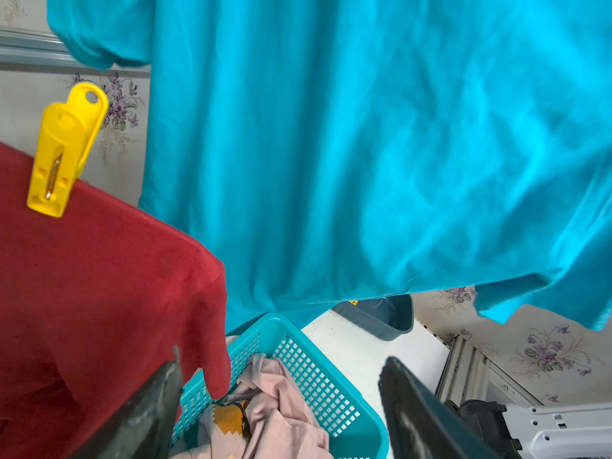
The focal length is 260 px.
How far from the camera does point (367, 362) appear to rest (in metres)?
0.610

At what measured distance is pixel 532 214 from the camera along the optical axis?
194 mm

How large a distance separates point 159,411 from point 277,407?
39.5 cm

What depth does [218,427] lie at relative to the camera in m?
0.351

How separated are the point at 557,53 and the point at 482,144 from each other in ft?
0.171

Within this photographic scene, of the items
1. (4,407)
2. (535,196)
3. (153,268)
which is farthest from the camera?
(4,407)

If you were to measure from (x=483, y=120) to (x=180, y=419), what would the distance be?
463 mm

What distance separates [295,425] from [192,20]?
46.5 centimetres

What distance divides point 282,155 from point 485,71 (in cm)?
14.1

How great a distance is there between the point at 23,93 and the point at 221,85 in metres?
0.394

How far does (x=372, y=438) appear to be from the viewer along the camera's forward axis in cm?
41.4

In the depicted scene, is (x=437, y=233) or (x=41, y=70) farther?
(x=41, y=70)

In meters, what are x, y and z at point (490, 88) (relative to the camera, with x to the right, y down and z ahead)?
(0.111, -0.080, 0.168)

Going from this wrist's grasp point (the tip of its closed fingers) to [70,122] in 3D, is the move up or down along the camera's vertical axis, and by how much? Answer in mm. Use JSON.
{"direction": "up", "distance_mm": 87}

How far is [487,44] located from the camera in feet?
0.516

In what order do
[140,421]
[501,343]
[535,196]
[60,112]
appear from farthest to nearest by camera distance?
[501,343], [535,196], [60,112], [140,421]

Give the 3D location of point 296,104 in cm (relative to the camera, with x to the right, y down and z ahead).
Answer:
(-0.9, -9.0, 19.8)

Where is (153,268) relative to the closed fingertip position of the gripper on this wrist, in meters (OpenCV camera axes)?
(-0.078, -0.029, 0.043)

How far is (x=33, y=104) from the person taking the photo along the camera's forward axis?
35.3 centimetres

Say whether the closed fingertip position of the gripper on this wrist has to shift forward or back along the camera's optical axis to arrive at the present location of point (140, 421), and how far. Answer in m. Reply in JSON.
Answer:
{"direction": "back", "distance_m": 0.030}

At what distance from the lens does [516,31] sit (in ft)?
0.504

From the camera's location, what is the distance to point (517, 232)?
200mm

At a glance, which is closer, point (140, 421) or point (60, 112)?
point (140, 421)

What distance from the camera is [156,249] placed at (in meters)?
0.134

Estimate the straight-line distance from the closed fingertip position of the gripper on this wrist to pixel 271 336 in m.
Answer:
0.406

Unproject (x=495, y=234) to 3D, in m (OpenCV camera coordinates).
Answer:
(0.139, 0.004, 0.206)
